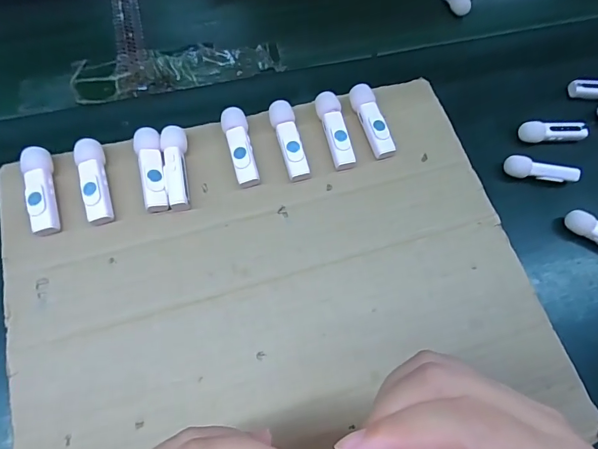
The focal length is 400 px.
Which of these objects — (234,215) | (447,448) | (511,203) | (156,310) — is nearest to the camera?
(447,448)

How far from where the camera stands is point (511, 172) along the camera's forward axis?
374 millimetres

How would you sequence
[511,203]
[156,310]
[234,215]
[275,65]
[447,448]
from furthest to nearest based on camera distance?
[275,65] → [511,203] → [234,215] → [156,310] → [447,448]

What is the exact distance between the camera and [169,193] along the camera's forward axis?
287 mm

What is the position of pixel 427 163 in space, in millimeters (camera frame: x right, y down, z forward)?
(103, -49, 325)

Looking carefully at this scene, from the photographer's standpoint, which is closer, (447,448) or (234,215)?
(447,448)

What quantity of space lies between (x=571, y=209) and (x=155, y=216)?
35.6 centimetres

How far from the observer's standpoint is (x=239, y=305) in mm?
276

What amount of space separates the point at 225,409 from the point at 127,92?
1.012 ft

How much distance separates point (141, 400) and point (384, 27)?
42.8 centimetres

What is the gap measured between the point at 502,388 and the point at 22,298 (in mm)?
283

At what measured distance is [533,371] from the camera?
0.27 metres

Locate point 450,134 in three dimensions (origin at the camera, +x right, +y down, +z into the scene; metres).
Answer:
(0.126, -0.075, 0.337)

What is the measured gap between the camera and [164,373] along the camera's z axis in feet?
0.84

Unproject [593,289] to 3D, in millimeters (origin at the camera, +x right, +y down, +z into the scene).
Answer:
(251, 55, 345)

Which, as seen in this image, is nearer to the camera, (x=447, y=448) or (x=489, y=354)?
(x=447, y=448)

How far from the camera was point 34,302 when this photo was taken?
26.7cm

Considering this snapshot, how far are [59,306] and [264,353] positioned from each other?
0.14 metres

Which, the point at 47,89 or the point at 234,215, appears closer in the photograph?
the point at 234,215

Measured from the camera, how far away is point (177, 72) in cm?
40.8

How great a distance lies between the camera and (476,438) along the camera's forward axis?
12.4cm

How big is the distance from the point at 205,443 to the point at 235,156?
206 millimetres

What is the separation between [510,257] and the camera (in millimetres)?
301
